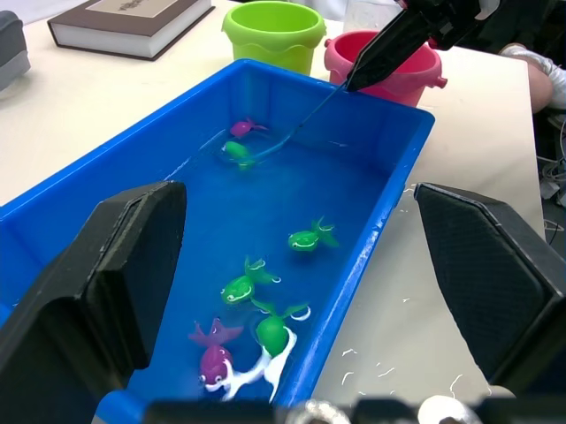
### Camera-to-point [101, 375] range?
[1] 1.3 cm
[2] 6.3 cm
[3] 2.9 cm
2

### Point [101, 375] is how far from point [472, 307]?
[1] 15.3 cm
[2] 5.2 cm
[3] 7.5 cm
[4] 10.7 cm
3

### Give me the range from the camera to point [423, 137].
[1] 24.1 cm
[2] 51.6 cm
1

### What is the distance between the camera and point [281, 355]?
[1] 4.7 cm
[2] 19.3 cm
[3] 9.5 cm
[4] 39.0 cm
2

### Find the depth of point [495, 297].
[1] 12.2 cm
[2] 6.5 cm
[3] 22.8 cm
2

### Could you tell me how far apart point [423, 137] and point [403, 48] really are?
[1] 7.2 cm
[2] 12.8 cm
1

